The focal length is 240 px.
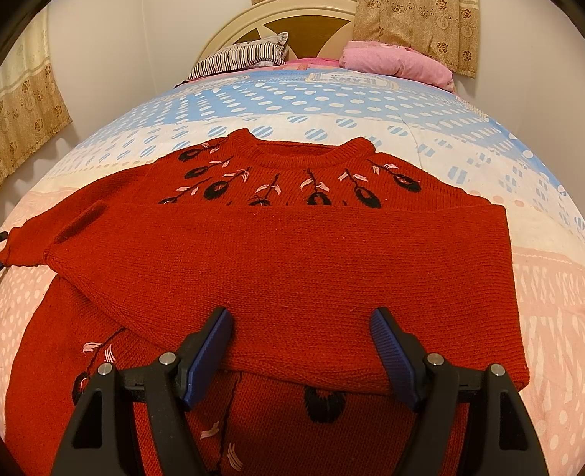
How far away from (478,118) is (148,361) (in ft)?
2.536

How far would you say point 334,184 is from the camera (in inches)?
7.76

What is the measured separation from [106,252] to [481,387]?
242 millimetres

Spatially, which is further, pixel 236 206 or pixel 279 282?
pixel 236 206

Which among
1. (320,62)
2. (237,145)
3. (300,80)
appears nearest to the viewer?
(237,145)

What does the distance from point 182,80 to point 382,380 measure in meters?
2.201

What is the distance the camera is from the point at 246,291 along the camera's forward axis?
0.124m

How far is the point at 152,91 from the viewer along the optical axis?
1588mm

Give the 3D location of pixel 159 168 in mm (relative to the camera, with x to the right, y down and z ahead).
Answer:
(-160, -85, 245)

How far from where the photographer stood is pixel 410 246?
14.2 centimetres

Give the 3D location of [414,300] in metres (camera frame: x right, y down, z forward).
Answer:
(0.067, 0.033, 0.114)

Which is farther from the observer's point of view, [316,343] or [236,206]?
[236,206]

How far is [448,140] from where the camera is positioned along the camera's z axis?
27.8cm

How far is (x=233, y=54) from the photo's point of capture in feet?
3.535

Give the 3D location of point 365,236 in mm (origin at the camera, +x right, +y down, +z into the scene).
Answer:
(47, -1, 150)

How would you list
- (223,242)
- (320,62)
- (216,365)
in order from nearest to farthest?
(216,365)
(223,242)
(320,62)

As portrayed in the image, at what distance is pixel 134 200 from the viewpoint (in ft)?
0.664

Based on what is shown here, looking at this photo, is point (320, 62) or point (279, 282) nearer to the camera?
point (279, 282)

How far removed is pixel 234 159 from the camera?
24.0 cm

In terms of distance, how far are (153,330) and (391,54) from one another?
3.997 feet

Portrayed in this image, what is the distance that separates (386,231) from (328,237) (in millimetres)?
41

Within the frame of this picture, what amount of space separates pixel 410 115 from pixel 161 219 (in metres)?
0.433

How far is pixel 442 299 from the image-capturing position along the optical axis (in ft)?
0.364
